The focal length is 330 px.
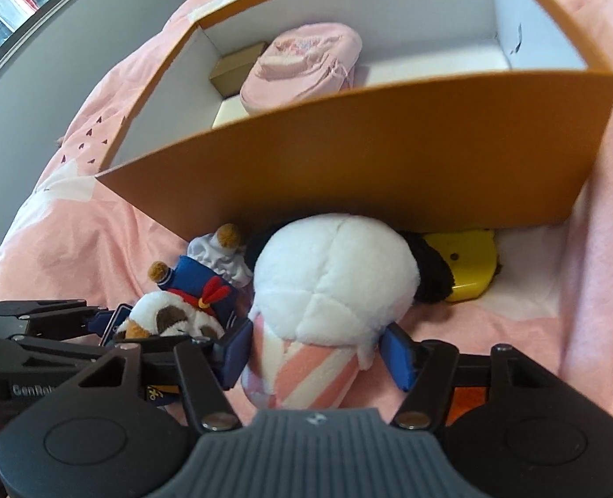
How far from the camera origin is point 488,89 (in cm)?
9.6

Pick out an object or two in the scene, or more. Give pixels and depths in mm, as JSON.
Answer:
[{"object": "soft white plush toy", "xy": [332, 277], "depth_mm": 123}]

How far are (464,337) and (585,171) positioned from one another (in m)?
0.112

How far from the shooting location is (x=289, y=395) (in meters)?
0.113

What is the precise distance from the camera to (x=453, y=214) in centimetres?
16.8

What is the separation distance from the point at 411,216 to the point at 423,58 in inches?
7.61

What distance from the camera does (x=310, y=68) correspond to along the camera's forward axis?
0.260 m

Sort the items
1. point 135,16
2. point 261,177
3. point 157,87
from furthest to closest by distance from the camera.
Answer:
point 135,16 → point 157,87 → point 261,177

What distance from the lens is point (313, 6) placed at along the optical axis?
24.3 cm

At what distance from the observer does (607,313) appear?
0.106 metres

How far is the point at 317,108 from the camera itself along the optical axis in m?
0.118

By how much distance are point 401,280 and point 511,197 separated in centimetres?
8.3

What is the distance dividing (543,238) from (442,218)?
0.227 feet

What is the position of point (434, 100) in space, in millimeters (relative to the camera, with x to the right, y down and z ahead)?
(47, -56, 107)

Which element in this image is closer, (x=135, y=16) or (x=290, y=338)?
(x=290, y=338)

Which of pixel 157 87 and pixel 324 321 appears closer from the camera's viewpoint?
pixel 324 321

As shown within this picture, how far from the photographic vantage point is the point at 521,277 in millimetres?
159

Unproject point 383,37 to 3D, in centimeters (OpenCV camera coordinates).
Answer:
(7.2, -21.0, 26.9)
